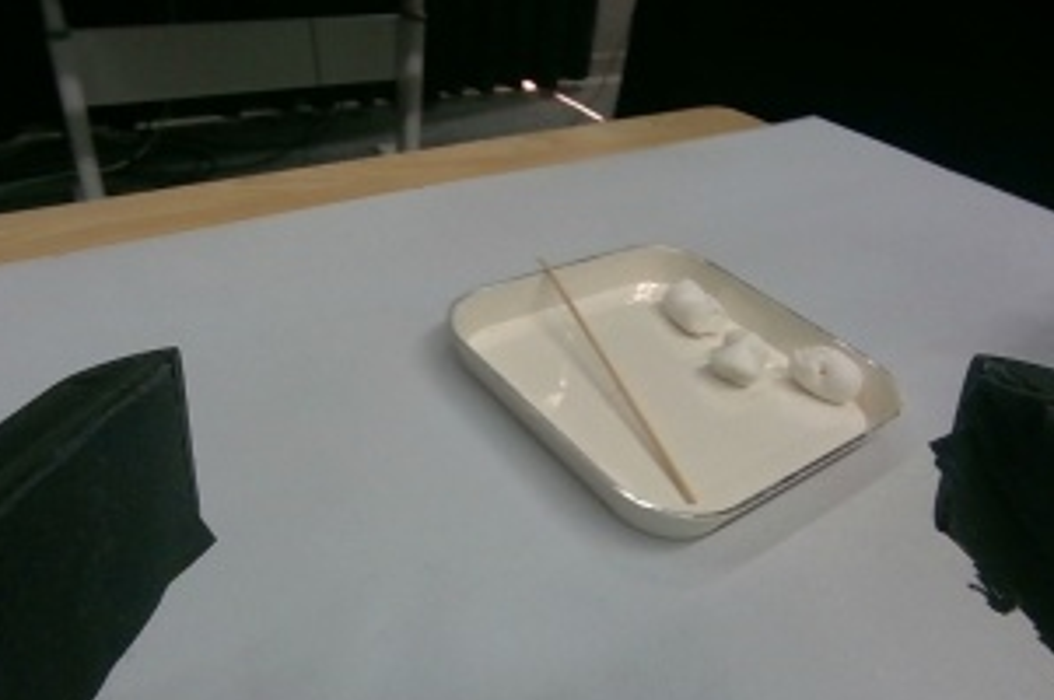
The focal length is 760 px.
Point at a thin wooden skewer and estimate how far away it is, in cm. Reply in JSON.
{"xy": [660, 449], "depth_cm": 28.9}
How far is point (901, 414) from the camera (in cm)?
32.6
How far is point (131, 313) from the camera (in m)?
0.333
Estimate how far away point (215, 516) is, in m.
0.246
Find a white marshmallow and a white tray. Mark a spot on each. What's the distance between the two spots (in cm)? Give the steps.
White marshmallow: pixel (824, 372), depth ≈ 32.5 cm
White tray: pixel (754, 435), depth ≈ 30.4 cm
Difference in the image plane ≈ 4.5 cm
Depth difference = 32.5 − 30.4 = 2.1 cm
Distance = √(difference in the image plane² + depth difference²) = √(4.5² + 2.1²) = 5.0 cm
